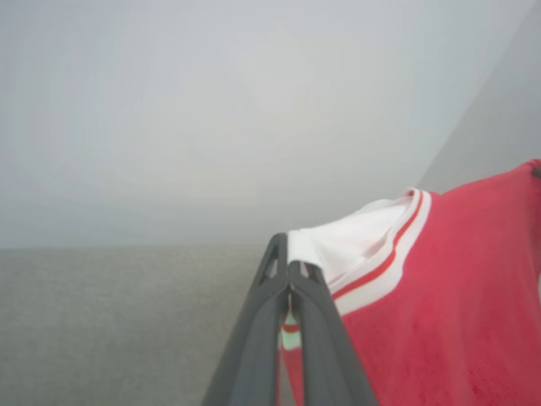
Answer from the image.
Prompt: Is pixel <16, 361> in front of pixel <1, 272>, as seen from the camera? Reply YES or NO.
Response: YES

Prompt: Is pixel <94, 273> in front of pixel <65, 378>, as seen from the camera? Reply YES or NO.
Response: NO

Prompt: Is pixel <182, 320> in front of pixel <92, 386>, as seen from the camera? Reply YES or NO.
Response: NO

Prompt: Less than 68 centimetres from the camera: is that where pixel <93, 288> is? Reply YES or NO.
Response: YES

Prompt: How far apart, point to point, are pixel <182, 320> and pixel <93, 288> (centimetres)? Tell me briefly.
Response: Best guess: 9.3 centimetres.

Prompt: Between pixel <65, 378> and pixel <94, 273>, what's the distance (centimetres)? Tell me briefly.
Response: It's about 10.2 centimetres.

